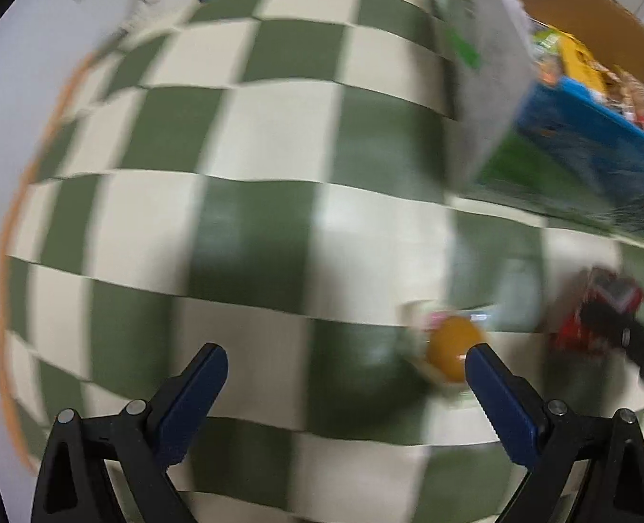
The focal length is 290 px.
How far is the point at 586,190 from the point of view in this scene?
101mm

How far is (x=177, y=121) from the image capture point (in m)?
0.174

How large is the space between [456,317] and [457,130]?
0.395ft

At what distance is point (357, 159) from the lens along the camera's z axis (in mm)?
168

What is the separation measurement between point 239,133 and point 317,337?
0.446 feet

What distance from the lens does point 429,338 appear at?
5.86 inches

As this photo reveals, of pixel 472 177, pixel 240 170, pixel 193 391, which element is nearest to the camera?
pixel 193 391

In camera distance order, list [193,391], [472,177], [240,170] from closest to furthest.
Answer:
[193,391] < [472,177] < [240,170]

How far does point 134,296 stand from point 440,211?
0.648 feet

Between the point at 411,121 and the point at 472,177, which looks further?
the point at 411,121

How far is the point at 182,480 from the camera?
0.454 feet

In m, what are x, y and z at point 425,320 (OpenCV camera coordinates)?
(0.058, 0.034, 0.155)

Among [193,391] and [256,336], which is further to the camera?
[256,336]

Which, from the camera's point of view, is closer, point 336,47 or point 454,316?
point 454,316

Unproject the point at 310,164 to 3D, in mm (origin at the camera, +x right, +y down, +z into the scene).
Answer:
(-7, -58, 167)

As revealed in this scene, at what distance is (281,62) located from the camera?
0.180 meters

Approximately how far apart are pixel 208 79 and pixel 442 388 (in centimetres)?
26.5

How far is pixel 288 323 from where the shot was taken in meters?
0.157

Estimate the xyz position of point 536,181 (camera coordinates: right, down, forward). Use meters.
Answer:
(0.111, -0.042, 0.117)

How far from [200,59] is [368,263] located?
21.2 cm

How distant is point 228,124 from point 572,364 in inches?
11.65

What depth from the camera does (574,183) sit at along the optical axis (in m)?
0.101

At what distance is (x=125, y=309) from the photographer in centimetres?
15.4
